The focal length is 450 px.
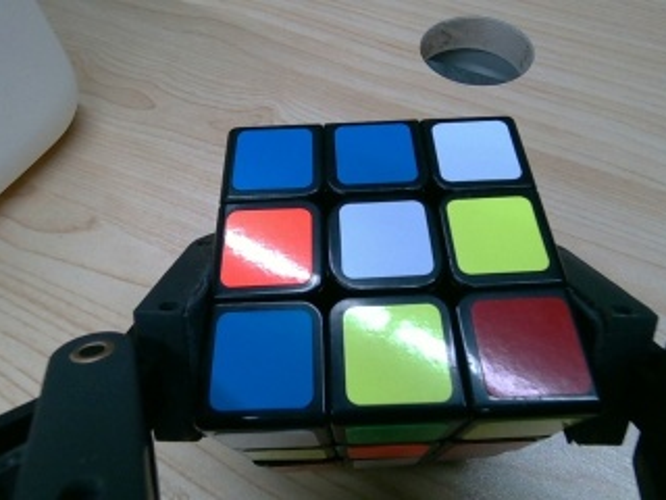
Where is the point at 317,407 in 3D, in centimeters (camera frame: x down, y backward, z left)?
(2.2, -6.3, 0.2)

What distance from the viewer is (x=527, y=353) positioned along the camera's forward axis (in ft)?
0.216

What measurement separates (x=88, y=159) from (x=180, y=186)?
4.4cm

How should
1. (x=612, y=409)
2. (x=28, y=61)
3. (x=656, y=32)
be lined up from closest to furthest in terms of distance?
(x=612, y=409) → (x=28, y=61) → (x=656, y=32)

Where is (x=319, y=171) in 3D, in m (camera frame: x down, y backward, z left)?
(-0.015, -0.085, 0.003)

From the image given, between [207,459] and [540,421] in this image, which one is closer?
[540,421]

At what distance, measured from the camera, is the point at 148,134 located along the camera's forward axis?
0.186 metres

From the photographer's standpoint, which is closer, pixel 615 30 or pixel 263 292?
pixel 263 292

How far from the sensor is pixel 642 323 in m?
0.068

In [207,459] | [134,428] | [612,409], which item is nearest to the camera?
[134,428]

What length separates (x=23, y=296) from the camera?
0.492ft

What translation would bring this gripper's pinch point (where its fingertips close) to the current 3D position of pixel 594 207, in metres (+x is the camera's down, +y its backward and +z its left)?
(-0.021, -0.043, -0.081)

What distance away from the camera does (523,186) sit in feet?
0.269

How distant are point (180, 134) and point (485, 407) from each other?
164 mm

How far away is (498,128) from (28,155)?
0.528 feet

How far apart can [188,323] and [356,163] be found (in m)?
0.042

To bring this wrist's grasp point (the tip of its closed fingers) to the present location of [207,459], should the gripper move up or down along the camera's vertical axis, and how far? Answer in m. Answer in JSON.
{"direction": "down", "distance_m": 0.049}

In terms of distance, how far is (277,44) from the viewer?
8.36 inches

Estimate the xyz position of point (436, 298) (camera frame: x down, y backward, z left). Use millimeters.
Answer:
(8, -71, -16)

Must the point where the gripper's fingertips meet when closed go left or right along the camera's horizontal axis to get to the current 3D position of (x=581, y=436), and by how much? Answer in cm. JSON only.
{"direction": "right", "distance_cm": 3.3}

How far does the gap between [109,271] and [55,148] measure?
0.228ft

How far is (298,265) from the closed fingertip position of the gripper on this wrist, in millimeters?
41

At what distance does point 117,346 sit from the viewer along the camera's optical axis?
0.222 feet

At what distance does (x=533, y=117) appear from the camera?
179 mm

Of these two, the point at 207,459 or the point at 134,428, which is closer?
the point at 134,428

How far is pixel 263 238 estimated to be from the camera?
0.078 meters

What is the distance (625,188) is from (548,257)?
0.110m
